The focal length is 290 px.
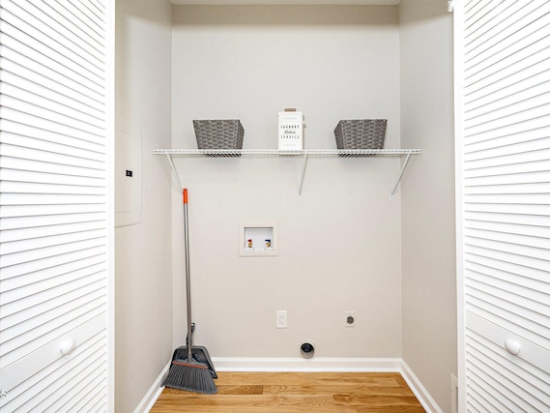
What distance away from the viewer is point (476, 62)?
88 centimetres

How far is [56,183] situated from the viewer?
768 millimetres

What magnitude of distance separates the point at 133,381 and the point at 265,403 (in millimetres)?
722

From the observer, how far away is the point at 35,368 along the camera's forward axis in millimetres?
701

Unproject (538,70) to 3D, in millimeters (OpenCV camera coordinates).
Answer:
(653, -337, 686)

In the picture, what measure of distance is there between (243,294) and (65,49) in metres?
1.61

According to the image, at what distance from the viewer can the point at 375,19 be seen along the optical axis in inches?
77.2

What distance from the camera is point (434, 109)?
153cm

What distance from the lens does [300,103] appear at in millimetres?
1978

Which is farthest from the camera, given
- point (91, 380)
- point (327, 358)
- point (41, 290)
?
point (327, 358)

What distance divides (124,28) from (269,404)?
7.06ft

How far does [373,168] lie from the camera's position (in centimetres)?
195

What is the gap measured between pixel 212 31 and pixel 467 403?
2.39 m

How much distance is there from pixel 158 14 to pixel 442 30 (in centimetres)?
165

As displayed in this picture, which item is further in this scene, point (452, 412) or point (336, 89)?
point (336, 89)

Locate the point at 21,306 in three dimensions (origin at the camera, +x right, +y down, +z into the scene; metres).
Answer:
(-0.57, 0.22, 0.67)

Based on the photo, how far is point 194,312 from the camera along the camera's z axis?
6.51 ft

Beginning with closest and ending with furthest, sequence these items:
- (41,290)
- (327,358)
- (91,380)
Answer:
(41,290), (91,380), (327,358)

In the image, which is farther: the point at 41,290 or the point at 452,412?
the point at 452,412

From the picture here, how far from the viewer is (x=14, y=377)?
650 millimetres

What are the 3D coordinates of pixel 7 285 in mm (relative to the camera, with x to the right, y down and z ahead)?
(-570, 169, 635)

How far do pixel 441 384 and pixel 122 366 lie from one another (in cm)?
160

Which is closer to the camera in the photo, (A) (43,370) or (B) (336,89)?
(A) (43,370)
